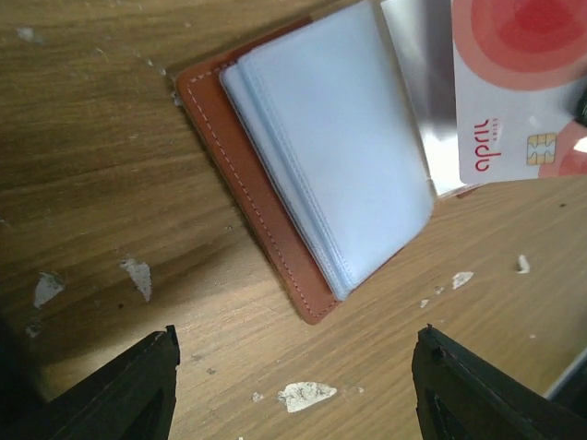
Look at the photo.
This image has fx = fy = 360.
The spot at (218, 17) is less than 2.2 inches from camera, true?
no
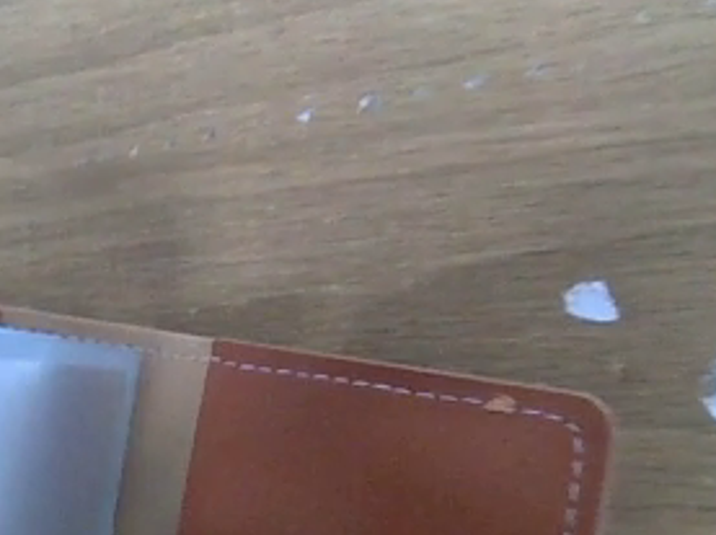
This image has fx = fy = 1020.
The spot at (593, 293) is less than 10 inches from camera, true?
yes
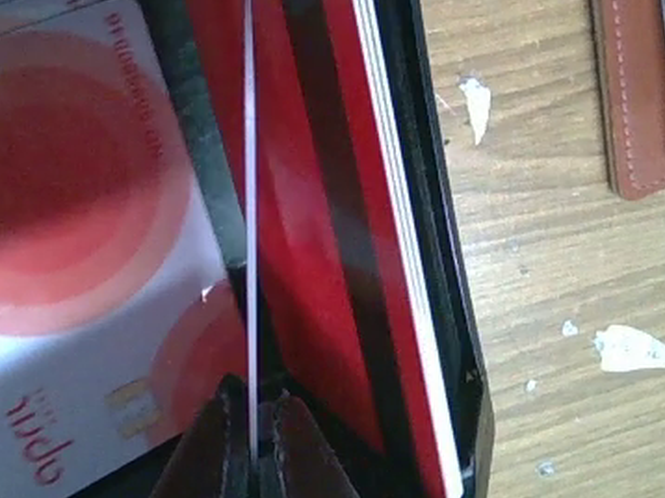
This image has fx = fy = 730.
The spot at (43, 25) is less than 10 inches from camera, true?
yes
